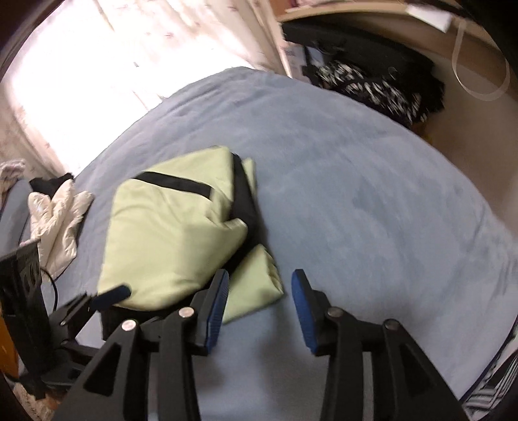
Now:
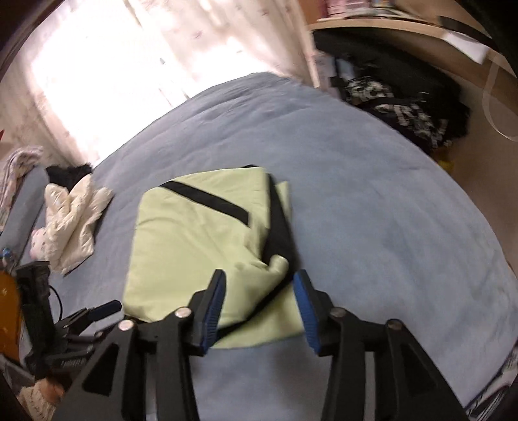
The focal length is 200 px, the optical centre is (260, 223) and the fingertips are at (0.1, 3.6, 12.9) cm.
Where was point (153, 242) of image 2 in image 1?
[124, 229]
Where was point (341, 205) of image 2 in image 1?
[308, 173]
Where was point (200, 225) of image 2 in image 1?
[167, 206]
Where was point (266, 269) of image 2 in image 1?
[224, 234]
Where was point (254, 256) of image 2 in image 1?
[217, 228]
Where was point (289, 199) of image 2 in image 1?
[254, 174]
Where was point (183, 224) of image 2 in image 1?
[152, 208]
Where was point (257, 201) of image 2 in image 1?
[220, 176]
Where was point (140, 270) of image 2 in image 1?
[112, 257]
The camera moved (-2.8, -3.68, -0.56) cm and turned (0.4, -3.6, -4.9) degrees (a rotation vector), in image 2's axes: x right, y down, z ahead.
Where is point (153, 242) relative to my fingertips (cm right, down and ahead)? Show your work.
Match in image 1: (124, 229)
Lens distortion: too large to triangulate
Estimated depth ≈ 31.0 cm
Right of the camera ≈ -18.5 cm
Down from the camera ≈ 3.3 cm
From the fingertips = (right, down, depth) - fingertips = (-18.5, 3.3, 31.0) - (0.1, 3.6, 12.9) = (-18.6, -0.3, 18.1) cm
Between the fingers? no
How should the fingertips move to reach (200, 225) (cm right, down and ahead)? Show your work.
Match in image 1: (167, 206)
Lens distortion: small
With the camera's turn undone = (167, 206) rotated by (-0.4, 3.6, 4.9) degrees = (184, 201)
Parallax in y = 201 - 225 = -24 px
Pixels from centre = 201 - 223 = -22 px
Depth = (focal length · move down - pixels from centre · move ahead) / parallax = (200 · (-3.68) - (-22) · (-0.56)) / (-24) = (-736 - 12.32) / (-24) = -748.32 / (-24) = 31.2 cm
Right of the camera = (x - centre x) · depth / focal length = (200 - 260) · 31.2 / 200 = -9.4 cm
Down from the camera = (y - centre y) · depth / focal length = (225 - 223) · 31.2 / 200 = 0.3 cm
From the fingertips = (right, down, depth) - fingertips = (-9.4, 0.3, 31.2) - (0.1, 3.6, 12.9) = (-9.5, -3.3, 18.3) cm
Between the fingers? no
